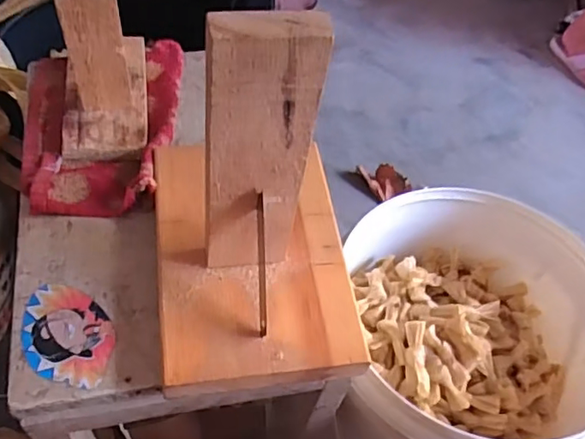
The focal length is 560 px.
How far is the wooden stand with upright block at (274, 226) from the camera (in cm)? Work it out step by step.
Edges: (231, 11), (255, 388)
Real size: about 23.2 cm
Apparent size = sqrt((255 - 231)^2 + (388 - 11)^2) = 378 px
Depth = focal length * real size / apparent size = 560 * 23.2 / 378 = 34.4 cm
